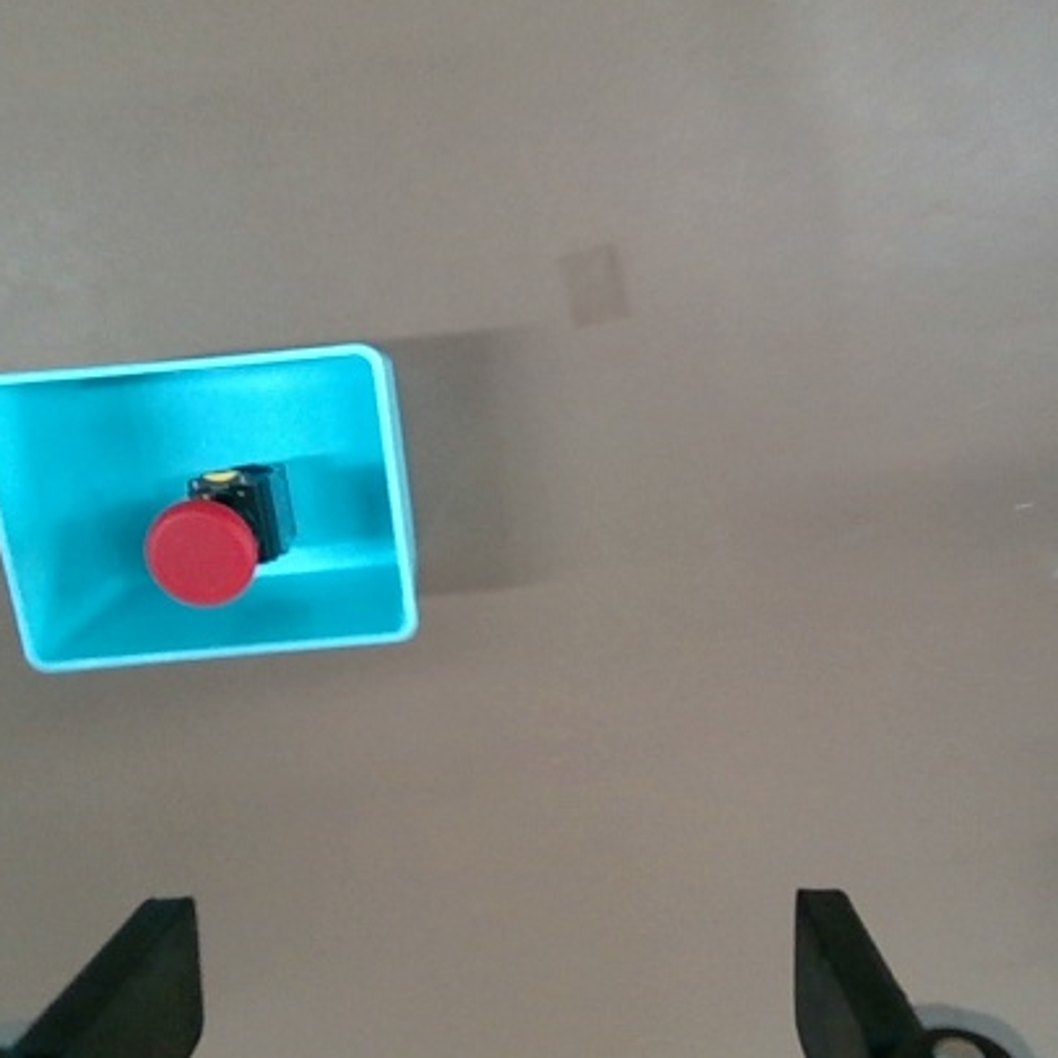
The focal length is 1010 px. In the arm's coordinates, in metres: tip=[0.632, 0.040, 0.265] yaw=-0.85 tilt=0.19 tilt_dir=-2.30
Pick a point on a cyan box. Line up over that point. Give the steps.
Cyan box: pixel (81, 448)
Where the gripper would land: (526, 502)
Gap right in the picture ≈ -0.178 m
Gap up in the picture ≈ 0.032 m
Picture right, in the arm's axes = (cos(yaw), sin(yaw)) = (cos(-0.85), sin(-0.85)) = (0.660, -0.751)
Picture up, in the arm's axes = (-sin(yaw), cos(yaw)) = (0.751, 0.660)
Move = gap right × picture right + gap up × picture up = -0.178 × (0.660, -0.751) + 0.032 × (0.751, 0.660) = (-0.093, 0.155) m
Target = tip + move = (0.632, 0.040) + (-0.093, 0.155) = (0.539, 0.195) m
Distance to move = √((-0.093)² + 0.155²) = 0.181 m
Lined up to begin with (within 0.02 m)? 0.181 ≥ 0.02, so no
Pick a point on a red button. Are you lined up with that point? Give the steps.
Red button: pixel (204, 549)
Where the gripper would land: (526, 502)
Gap right in the picture ≈ -0.113 m
Gap up in the picture ≈ 0.006 m, ignoring height (the point only appears below the landing spot because of the viewpoint)
Picture right, in the arm's axes = (cos(yaw), sin(yaw)) = (cos(-0.85), sin(-0.85)) = (0.660, -0.751)
Picture up, in the arm's axes = (-sin(yaw), cos(yaw)) = (0.751, 0.660)
Move = gap right × picture right + gap up × picture up = -0.113 × (0.660, -0.751) + 0.006 × (0.751, 0.660) = (-0.070, 0.089) m
Target = tip + move = (0.632, 0.040) + (-0.070, 0.089) = (0.562, 0.129) m
Distance to move = √((-0.070)² + 0.089²) = 0.113 m
Lined up (within 0.02 m)? 0.113 ≥ 0.02, so no
